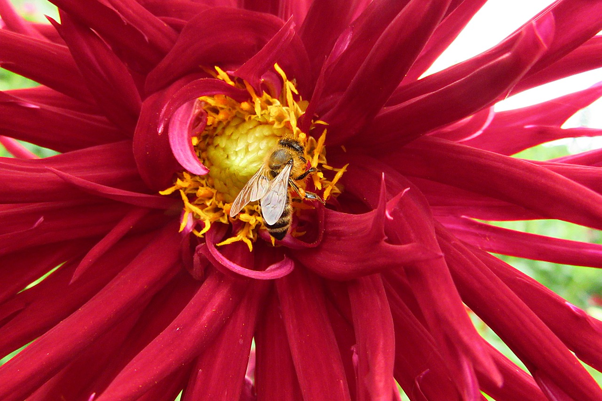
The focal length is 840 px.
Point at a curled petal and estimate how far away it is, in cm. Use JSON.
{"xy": [241, 270], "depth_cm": 10.4}
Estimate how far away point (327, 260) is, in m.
0.102
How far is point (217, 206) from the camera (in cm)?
11.8
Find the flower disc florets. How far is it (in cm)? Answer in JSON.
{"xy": [244, 154], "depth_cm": 11.9}
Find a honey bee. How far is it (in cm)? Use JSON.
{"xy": [277, 186], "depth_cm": 11.3}
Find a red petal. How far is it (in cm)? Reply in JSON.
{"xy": [456, 93], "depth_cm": 9.4}
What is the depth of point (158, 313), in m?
0.112
